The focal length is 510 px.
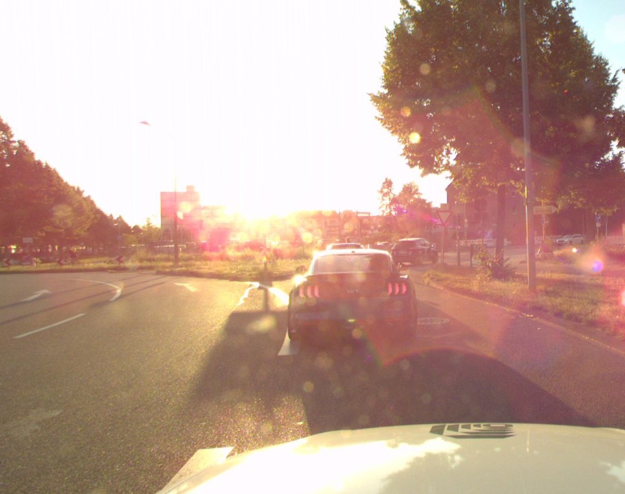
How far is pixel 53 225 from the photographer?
63.4 metres

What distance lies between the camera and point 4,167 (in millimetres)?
60938

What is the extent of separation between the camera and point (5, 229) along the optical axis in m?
62.7

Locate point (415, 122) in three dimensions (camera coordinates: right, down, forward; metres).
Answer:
(3.29, -3.86, 15.69)

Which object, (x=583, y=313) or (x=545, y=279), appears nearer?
(x=583, y=313)

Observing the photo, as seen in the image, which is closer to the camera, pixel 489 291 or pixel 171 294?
pixel 489 291

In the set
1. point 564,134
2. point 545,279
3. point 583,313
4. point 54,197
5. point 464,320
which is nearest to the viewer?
point 583,313

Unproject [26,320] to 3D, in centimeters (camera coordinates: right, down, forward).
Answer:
(-538, 145, 1254)

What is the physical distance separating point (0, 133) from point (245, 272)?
4894cm

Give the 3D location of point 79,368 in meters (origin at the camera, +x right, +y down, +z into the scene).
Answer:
(-2.63, 1.44, 7.39)

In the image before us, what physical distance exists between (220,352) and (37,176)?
5994cm

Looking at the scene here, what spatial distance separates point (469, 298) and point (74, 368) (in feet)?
27.0

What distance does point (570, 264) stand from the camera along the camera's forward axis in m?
22.0

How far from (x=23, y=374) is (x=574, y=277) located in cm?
1343

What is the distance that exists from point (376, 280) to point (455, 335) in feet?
5.38

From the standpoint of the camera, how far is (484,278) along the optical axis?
1640 centimetres

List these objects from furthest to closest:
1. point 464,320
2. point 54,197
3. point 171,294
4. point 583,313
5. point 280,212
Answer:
1. point 54,197
2. point 280,212
3. point 171,294
4. point 464,320
5. point 583,313

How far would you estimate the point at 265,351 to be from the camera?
24.8 ft

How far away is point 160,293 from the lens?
58.6 ft

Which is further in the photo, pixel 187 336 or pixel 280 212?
pixel 280 212

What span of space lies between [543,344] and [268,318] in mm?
5686

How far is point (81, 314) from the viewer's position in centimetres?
1310

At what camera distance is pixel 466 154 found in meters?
14.4
